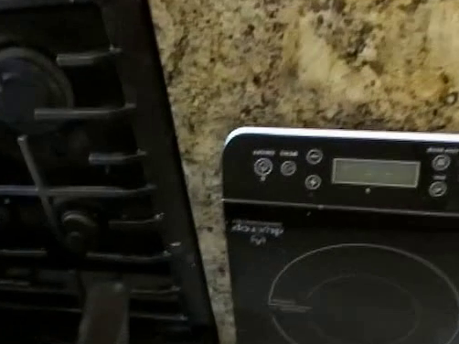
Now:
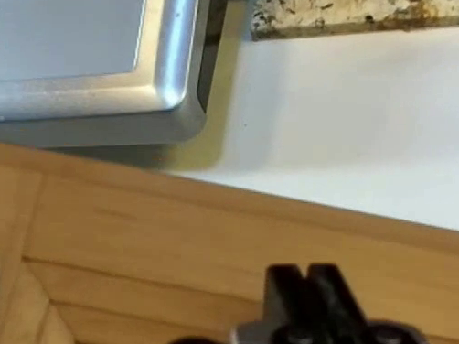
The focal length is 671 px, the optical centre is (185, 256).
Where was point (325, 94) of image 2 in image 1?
out of view
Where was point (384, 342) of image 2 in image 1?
on the gripper
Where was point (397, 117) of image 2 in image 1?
out of view
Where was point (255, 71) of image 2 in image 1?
out of view
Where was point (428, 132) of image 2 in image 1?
out of view
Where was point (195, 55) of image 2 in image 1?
out of view
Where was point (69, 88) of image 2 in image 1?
out of view
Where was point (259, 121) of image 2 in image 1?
out of view
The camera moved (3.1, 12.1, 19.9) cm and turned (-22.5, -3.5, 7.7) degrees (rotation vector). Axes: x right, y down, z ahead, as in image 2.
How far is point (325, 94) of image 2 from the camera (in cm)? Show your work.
In image 1: out of view, so can't triangulate
Depth by eye ≈ 70.1 cm
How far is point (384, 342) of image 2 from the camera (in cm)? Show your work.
In image 1: it moves with the camera, so can't triangulate
Depth by eye ≈ 12.9 cm
